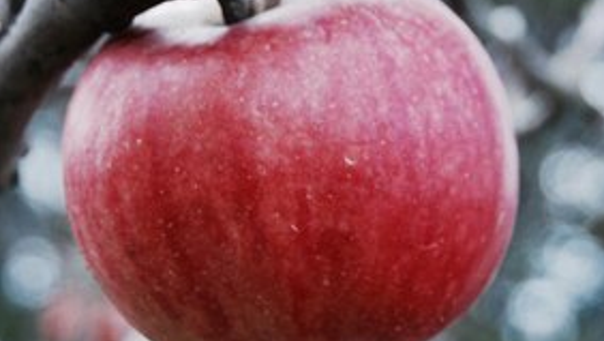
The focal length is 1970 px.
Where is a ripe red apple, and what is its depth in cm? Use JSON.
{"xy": [292, 174], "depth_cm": 32.6}
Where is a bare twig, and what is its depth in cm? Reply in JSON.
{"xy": [52, 50], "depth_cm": 33.7}
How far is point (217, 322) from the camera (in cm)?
34.1
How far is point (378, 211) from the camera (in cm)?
33.0
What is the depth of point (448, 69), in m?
0.345
